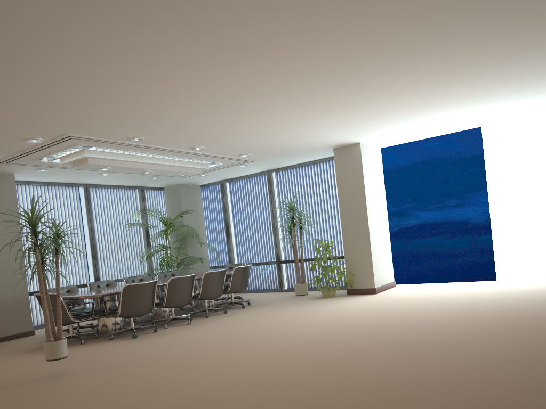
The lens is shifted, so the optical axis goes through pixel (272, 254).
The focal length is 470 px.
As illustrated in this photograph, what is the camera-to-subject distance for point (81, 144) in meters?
7.12

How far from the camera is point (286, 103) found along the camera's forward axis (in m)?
6.16

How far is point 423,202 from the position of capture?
34225 mm

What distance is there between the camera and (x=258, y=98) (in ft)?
19.2

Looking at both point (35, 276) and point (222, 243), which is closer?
point (35, 276)

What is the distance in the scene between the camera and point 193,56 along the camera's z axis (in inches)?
172

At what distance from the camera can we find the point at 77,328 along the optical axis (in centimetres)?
818

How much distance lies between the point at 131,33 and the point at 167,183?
8427 mm

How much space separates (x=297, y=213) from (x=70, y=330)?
5882 millimetres

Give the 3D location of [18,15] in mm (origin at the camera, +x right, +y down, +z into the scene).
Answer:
(-1815, -1704, 3352)

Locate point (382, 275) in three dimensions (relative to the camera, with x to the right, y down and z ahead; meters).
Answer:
(2.28, 0.43, 9.78)

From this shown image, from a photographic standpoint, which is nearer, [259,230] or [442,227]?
[259,230]

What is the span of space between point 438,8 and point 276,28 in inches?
53.6

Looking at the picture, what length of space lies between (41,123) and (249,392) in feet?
14.2

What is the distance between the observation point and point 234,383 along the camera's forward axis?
14.1 ft

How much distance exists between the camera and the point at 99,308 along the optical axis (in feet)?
26.0

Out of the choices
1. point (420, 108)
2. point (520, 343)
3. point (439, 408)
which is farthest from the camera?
point (420, 108)

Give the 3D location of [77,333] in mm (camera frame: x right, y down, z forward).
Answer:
(-3207, 1298, 7696)

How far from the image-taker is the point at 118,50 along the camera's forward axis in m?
4.09

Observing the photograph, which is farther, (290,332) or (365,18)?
(290,332)

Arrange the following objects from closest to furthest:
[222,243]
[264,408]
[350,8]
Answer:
[264,408], [350,8], [222,243]

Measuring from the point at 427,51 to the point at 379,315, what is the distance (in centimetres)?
365

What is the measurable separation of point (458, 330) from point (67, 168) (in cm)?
722
